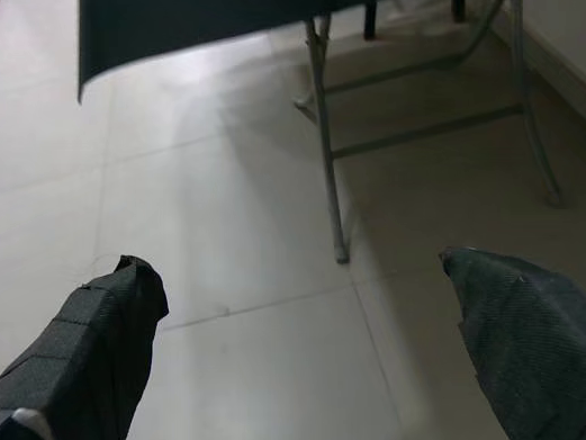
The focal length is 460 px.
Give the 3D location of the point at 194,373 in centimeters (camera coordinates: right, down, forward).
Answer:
(-18.3, 28.5, 84.1)

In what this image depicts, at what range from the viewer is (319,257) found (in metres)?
0.96

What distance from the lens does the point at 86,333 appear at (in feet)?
0.23

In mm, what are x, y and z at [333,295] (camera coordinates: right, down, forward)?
(80, 149, 900)

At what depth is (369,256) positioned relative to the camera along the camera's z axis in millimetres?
939

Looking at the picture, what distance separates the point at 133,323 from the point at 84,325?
0.01 m

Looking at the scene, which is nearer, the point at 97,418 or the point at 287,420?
the point at 97,418

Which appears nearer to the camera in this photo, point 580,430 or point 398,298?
point 580,430

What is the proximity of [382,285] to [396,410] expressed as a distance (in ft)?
0.76

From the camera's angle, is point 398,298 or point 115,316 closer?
point 115,316

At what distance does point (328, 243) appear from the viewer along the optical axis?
0.98m

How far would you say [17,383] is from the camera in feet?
0.20

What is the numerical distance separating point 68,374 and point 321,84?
2.968 ft

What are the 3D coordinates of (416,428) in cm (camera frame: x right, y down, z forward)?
(20.4, 34.4, 75.5)

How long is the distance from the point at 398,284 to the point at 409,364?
0.15 m

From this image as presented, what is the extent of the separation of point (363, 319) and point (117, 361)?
82.0 centimetres

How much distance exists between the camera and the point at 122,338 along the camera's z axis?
0.08 metres

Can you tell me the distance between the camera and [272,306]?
0.90m

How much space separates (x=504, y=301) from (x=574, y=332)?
1.5 cm

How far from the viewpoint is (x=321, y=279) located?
0.92 meters

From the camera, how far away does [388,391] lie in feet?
2.59
